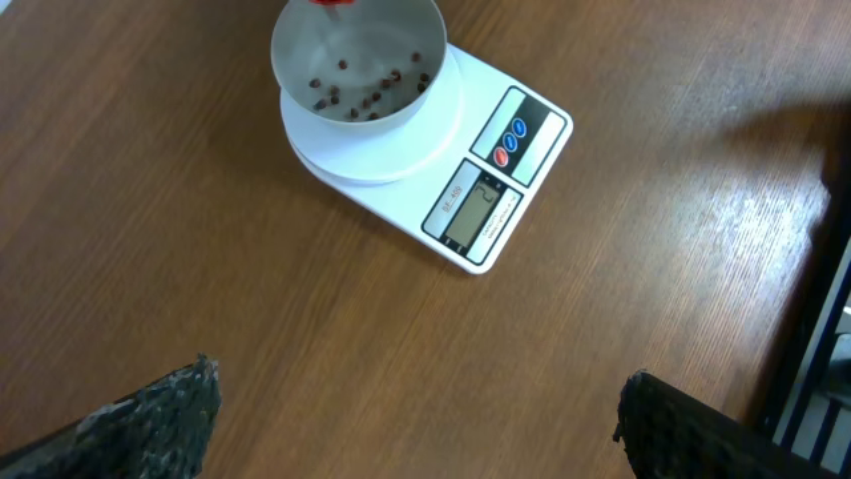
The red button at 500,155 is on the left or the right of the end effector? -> right
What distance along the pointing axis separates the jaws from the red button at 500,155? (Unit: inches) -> 10.5 inches
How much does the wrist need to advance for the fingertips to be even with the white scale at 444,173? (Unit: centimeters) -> 25.6 centimeters
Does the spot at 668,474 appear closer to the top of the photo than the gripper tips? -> no
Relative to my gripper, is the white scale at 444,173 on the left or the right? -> right
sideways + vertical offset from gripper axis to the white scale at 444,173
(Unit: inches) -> 0.6 inches to the right; 1.2 inches down
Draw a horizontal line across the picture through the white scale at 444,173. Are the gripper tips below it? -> yes
